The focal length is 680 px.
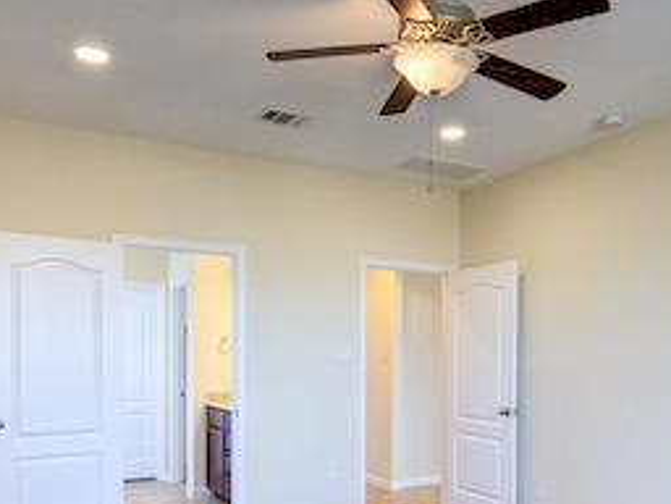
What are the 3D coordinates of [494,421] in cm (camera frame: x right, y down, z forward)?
(124, 132, 506)

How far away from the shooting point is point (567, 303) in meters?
4.75

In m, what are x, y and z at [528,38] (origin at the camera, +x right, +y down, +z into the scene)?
(0.88, -0.93, 3.23)

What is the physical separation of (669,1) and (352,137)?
2142 millimetres

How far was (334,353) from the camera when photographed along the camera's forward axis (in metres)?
5.18

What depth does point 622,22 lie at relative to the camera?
10.1ft

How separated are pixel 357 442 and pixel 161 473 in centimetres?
278

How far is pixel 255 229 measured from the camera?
5044 mm

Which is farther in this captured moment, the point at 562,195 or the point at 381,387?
the point at 381,387

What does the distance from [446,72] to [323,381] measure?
3.03m

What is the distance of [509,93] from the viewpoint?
12.6 ft

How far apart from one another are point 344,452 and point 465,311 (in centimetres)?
151

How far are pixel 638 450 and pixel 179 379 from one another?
173 inches

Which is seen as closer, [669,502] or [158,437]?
[669,502]

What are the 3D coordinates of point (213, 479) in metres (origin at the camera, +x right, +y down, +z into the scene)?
(-1.13, 2.13, 6.12)

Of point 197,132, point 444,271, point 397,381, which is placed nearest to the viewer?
point 197,132

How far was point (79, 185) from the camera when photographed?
179 inches

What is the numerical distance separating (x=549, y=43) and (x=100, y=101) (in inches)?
96.4

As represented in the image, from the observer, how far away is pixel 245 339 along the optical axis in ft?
16.0

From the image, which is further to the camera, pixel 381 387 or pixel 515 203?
pixel 381 387

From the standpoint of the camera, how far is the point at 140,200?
4.70 meters

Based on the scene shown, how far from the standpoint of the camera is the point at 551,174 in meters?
5.04

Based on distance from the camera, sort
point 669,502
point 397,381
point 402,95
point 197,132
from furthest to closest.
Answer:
point 397,381
point 197,132
point 669,502
point 402,95
